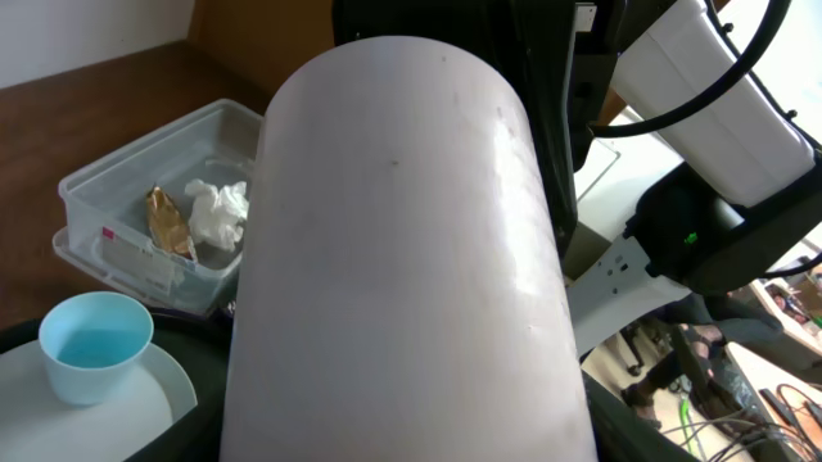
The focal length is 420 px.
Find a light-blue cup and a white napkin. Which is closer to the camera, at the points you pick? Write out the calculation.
Light-blue cup: pixel (94, 345), depth ≈ 37.7 cm
White napkin: pixel (220, 211), depth ≈ 54.2 cm
Comparison: 37.7 < 54.2
Closer: light-blue cup
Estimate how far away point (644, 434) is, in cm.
7.4
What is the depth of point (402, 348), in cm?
6.4
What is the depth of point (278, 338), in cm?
6.9
